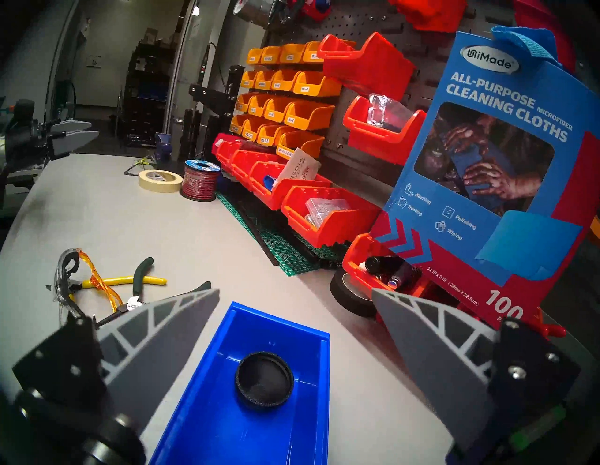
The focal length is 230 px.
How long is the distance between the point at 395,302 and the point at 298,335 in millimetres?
159

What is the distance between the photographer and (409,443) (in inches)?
7.90

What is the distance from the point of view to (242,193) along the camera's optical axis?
725mm

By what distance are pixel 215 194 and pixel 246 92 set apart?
432mm

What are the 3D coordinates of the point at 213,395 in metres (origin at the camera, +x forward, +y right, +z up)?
(0.202, -0.081, -0.161)

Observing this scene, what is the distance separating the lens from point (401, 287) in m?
0.275

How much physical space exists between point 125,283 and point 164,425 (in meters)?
0.193

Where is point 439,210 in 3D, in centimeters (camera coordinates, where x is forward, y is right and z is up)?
(21.1, 13.9, 1.9)

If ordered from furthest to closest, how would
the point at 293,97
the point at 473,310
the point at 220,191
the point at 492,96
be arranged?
the point at 220,191
the point at 293,97
the point at 473,310
the point at 492,96

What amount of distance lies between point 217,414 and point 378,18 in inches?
28.68

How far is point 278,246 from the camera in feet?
1.656

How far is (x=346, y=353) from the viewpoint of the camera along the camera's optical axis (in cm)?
30.3

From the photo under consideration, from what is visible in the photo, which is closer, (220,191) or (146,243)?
(146,243)

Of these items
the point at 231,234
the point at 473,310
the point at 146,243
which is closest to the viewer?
the point at 473,310

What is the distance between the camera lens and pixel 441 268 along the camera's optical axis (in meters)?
0.215

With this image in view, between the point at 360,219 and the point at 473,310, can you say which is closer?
the point at 473,310

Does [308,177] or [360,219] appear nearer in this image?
[360,219]

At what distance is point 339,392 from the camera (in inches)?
9.66

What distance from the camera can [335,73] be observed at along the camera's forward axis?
353 millimetres

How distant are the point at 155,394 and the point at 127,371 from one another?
0.056 feet

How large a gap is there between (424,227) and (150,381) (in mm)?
245

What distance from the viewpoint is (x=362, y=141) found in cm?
31.9

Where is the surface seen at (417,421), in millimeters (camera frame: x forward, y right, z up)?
(229, 146, -230)
